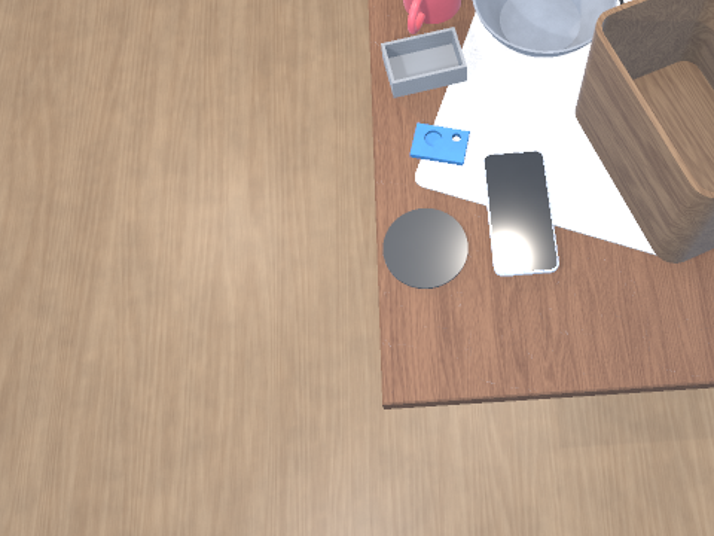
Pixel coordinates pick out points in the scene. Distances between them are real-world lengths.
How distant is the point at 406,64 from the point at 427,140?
0.110 m
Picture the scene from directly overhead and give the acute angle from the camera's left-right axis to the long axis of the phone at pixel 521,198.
88°
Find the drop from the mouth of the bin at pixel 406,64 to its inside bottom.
0.030 m
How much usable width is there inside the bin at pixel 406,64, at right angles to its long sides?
0.052 m
